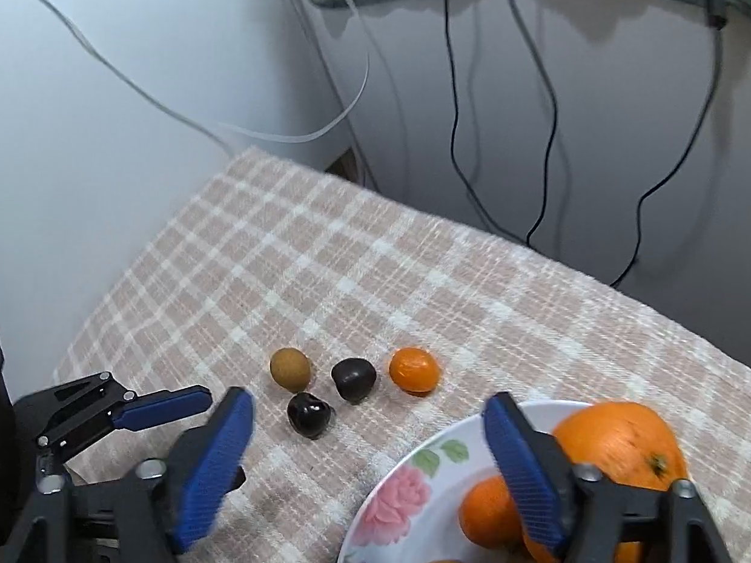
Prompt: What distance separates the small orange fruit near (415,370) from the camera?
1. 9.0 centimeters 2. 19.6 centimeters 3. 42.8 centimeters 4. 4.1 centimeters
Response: 2

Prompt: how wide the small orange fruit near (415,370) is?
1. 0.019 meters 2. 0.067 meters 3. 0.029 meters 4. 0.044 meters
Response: 3

